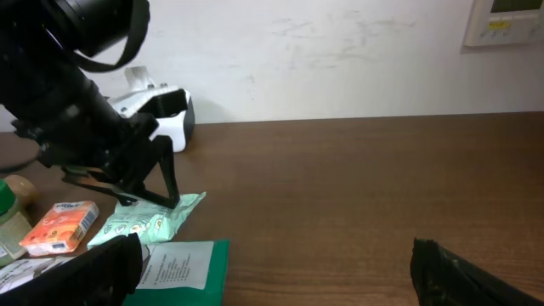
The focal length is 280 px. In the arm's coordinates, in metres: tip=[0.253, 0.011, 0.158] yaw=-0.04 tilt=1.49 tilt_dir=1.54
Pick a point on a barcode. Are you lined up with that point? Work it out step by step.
Barcode: at (87, 221)
Where the gripper would land if lowered vertically: below the picture
Offset right in the picture ≈ -0.250 m
Offset up in the picture ≈ 0.198 m
Picture right, in the arm's axes = (cos(yaw), sin(yaw)) = (cos(-0.04), sin(-0.04)) = (0.999, -0.040)
Picture up, in the arm's axes = (-sin(yaw), cos(yaw)) = (0.040, 0.999)
Move = offset right · picture right + offset up · picture up = -0.250 · (0.999, -0.040) + 0.198 · (0.040, 0.999) = (-0.242, 0.208) m
New position = tip + move = (0.253, 0.011) + (-0.242, 0.208) = (0.011, 0.219) m
Length of the move = √((-0.242)² + 0.208²) = 0.319 m
Lined up (within 0.02 m)? 0.319 ≥ 0.02, so no
